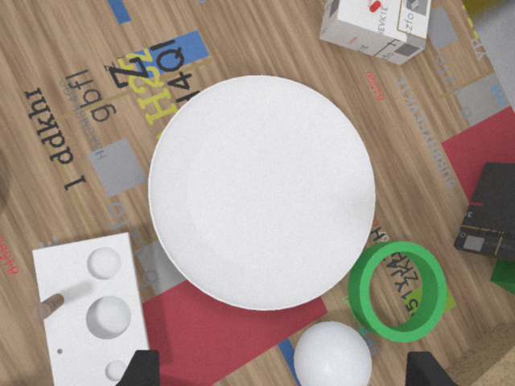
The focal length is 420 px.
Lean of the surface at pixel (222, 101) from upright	63°
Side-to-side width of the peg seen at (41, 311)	0.4 inches
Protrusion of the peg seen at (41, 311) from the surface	1.9 inches
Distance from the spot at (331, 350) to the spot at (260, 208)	5.4 inches
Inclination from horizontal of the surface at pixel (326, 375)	35°
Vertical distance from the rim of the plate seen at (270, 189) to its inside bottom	0.7 inches
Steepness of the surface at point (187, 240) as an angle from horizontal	23°
